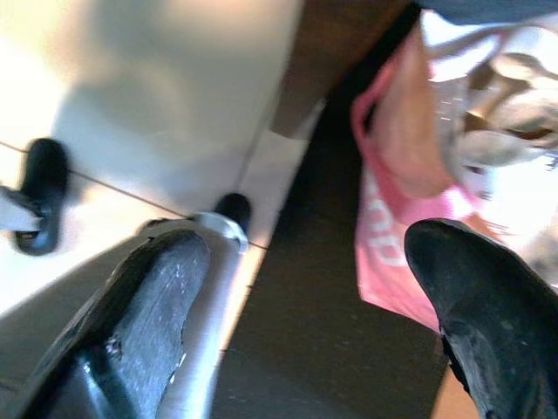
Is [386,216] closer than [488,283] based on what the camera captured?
No

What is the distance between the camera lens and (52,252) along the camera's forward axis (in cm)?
59.9

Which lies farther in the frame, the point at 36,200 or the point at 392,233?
the point at 36,200

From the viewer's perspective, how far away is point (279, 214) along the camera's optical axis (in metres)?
0.608

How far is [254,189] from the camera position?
0.605 m

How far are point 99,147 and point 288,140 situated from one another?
31.9 centimetres

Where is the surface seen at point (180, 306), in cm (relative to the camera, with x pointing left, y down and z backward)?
(2.5, 2.5, -8.6)

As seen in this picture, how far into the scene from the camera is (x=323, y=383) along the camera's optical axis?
606 millimetres

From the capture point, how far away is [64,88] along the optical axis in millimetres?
581

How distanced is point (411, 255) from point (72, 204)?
63.8 cm

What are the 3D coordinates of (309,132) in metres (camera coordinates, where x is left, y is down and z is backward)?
(-0.049, -0.122, -0.607)

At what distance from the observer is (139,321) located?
6.4 centimetres

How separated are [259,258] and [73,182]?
34.6 cm

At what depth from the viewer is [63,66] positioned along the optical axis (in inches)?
22.84

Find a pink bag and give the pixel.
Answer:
[392, 201]

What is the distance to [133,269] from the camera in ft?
0.234

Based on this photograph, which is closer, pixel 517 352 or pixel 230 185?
pixel 517 352
